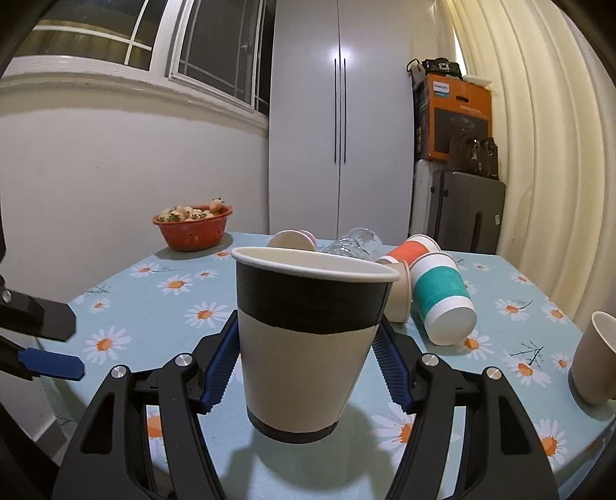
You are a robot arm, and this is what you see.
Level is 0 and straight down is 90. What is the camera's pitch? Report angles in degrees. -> About 20 deg
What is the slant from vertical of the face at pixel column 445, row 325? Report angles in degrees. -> About 3 deg
